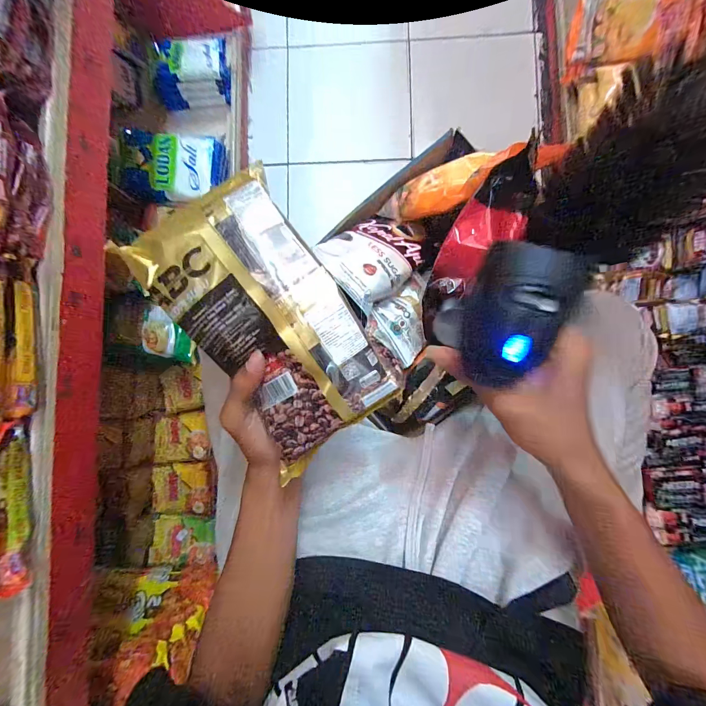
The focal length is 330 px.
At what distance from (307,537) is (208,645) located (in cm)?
11.0

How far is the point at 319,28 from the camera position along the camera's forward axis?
79.6 cm

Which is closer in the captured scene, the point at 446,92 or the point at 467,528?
the point at 467,528

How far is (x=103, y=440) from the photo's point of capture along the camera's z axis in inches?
21.56

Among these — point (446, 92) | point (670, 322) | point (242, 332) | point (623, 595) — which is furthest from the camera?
point (446, 92)

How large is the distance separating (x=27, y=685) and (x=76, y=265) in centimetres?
36.4

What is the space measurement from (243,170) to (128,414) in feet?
1.956

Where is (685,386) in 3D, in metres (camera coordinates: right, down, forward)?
(0.597, 0.060, 0.586)

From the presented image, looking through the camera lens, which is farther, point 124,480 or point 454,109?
point 454,109

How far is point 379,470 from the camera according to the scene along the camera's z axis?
35.2 cm

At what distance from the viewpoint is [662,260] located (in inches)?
23.69

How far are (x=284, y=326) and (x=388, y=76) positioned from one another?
85.6cm

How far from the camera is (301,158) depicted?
0.788 m

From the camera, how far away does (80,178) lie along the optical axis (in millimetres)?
327

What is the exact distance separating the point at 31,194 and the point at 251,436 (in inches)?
10.91

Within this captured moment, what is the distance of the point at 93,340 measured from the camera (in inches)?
13.47

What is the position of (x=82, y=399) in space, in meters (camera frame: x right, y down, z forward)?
(-0.271, 0.047, 0.327)

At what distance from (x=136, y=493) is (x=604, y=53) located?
1216mm

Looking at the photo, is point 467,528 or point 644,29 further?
point 644,29

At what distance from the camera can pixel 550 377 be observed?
223 millimetres

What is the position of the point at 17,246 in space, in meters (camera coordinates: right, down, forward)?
(-0.268, -0.085, 0.261)

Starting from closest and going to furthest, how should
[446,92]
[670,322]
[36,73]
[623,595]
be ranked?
[623,595] → [36,73] → [670,322] → [446,92]

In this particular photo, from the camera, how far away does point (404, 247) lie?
41.5 centimetres
